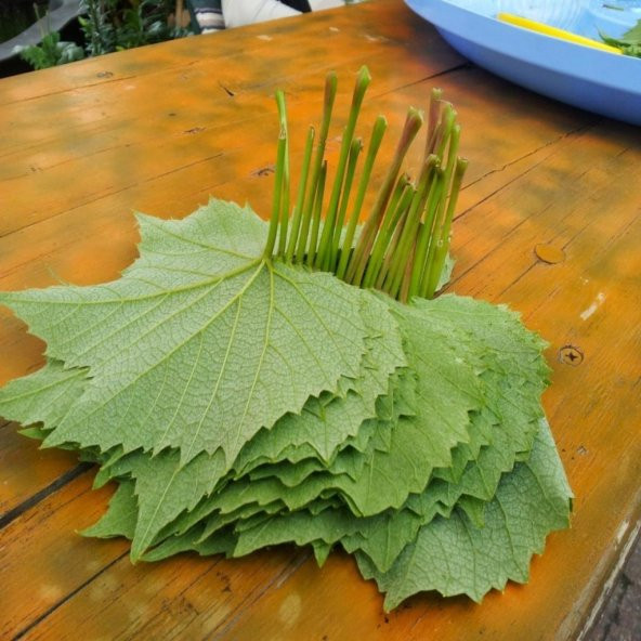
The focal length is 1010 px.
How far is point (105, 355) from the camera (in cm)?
38.2
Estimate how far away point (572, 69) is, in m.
0.67
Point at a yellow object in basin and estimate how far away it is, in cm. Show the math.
Position in the image: (554, 31)
Edge pixels: (497, 14), (620, 52)
Size in the image = sqrt((620 - 497)^2 + (52 - 14)^2) = 129 px
Physical size ≈ 9.6 cm
Depth = focal length * physical size / size in the image = 1010 * 9.6 / 129 = 75.2 cm
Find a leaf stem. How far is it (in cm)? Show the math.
Position in the image: (341, 168)
Edge pixels: (322, 267), (365, 66)
Size in the image = sqrt((365 - 322)^2 + (267 - 66)^2) = 206 px
Physical size ≈ 8.3 cm
Depth = focal length * physical size / size in the image = 1010 * 8.3 / 206 = 40.7 cm
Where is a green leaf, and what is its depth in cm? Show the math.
Position in the image: (489, 544)
Edge pixels: (386, 604), (565, 481)
Size in the image = sqrt((565 - 386)^2 + (604 - 481)^2) = 217 px
Physical size ≈ 8.2 cm
Depth = focal length * physical size / size in the image = 1010 * 8.2 / 217 = 38.2 cm
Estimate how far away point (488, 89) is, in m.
0.77
